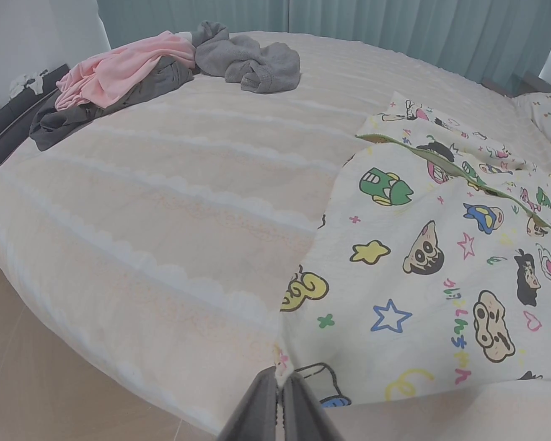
Tell me the distance from the viewpoint to point (x=264, y=228).
(A) 162 millimeters (B) 107 millimeters (C) 245 millimeters
Answer: (A) 162 millimeters
At what distance from the camera does point (x=345, y=244) appear?
(A) 826 millimeters (B) 247 millimeters (C) 135 millimeters (D) 451 millimeters
Answer: (C) 135 millimeters
Please report the distance between the lens and point (x=363, y=430).
(A) 77 millimeters (B) 44 millimeters
Answer: (A) 77 millimeters
Is point (x=184, y=421) nearer the camera than point (x=370, y=229), or is it the reverse?
(A) point (x=370, y=229) (B) point (x=184, y=421)
Answer: (B) point (x=184, y=421)
what is distance of point (x=348, y=125) to the camera
(A) 272 millimeters (B) 488 millimeters (C) 876 millimeters
Answer: (A) 272 millimeters
Is point (x=205, y=227) less than 300 millimeters away from where the picture was taken?
(A) No (B) Yes
Answer: (B) Yes
How far does point (x=348, y=125) sit from point (x=205, y=227)?
(A) 225 millimeters (B) 122 millimeters
Answer: (A) 225 millimeters
